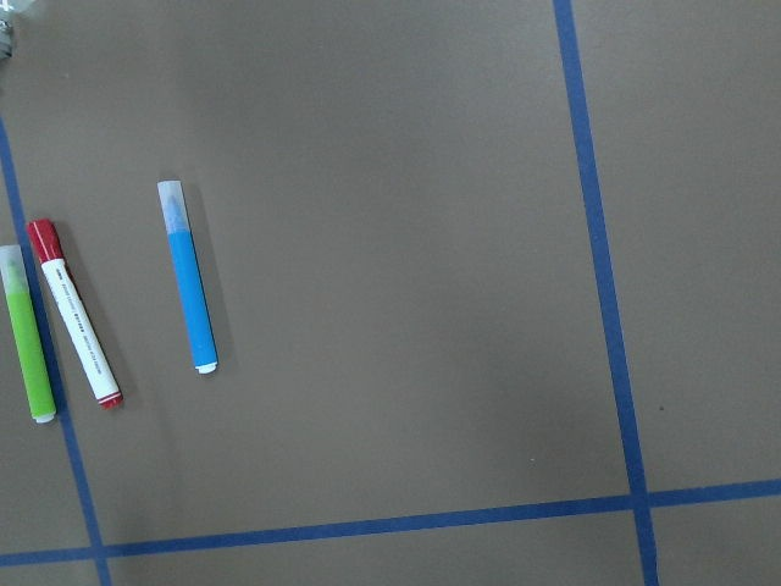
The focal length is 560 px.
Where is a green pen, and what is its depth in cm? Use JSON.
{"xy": [12, 263], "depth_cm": 41.5}
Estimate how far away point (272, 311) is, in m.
0.387
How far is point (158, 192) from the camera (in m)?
0.394
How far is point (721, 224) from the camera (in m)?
0.329
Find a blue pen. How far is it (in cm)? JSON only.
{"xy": [172, 195], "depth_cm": 38.2}
